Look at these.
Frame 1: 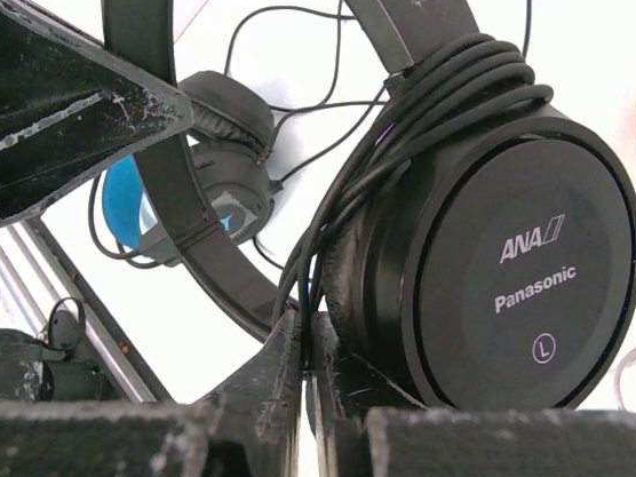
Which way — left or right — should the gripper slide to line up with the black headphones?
right
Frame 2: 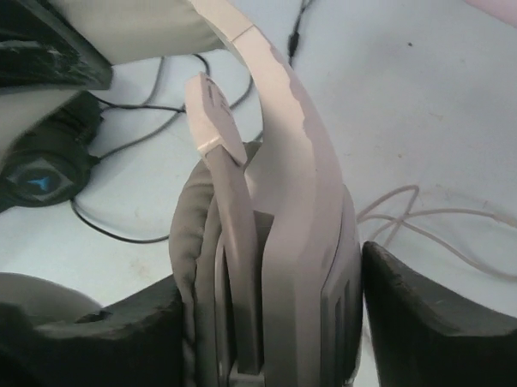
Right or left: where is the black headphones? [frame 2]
left
